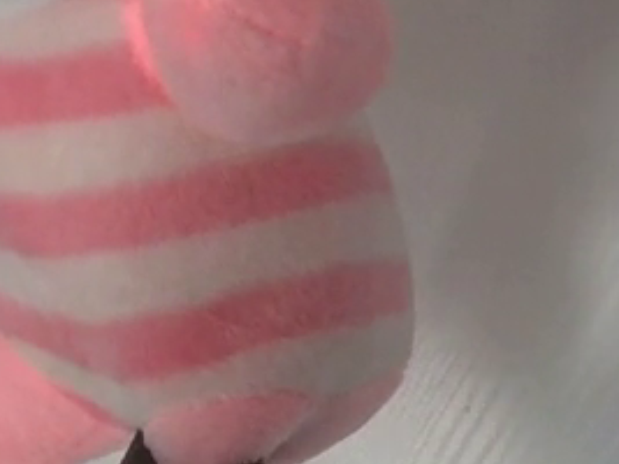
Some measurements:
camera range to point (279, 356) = 123 mm
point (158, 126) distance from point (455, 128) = 146 mm
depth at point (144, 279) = 121 mm
